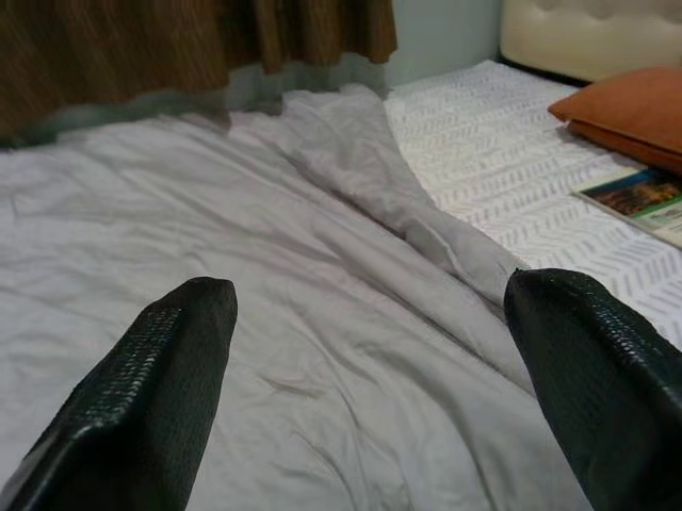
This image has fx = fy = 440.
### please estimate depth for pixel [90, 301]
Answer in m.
0.540 m.

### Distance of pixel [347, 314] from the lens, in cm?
47.6 cm.

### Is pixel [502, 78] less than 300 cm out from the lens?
Yep.

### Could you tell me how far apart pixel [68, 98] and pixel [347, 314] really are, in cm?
82.7 cm.

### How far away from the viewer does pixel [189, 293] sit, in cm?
8.4 cm.

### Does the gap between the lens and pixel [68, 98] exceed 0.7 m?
Yep.

